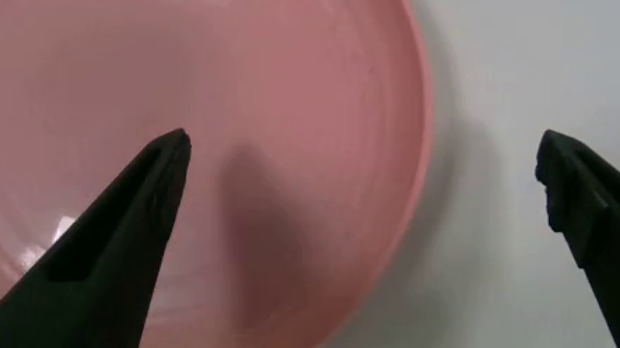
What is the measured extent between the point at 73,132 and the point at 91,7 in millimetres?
42

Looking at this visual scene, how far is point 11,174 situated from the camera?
0.489ft

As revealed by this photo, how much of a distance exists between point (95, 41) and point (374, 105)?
0.094 metres

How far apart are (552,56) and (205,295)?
0.425 ft

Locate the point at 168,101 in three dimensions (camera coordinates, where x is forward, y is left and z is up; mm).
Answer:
(148, 46, 23)

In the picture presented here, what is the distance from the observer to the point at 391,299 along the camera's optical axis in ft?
0.418

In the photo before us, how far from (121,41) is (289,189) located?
0.075 metres

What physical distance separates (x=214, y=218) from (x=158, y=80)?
4.9cm

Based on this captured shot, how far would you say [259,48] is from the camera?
146 millimetres

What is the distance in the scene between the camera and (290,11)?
14.6cm

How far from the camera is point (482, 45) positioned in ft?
0.457

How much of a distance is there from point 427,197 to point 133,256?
0.081 metres

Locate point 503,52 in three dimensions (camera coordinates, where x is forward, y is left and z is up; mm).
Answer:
(138, -60, 38)

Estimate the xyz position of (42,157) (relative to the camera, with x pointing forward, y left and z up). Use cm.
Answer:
(14.9, 8.6, 0.5)

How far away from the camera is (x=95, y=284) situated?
7.4 centimetres

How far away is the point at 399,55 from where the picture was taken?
0.136 metres

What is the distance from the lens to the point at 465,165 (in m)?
0.133

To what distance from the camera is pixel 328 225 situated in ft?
0.448
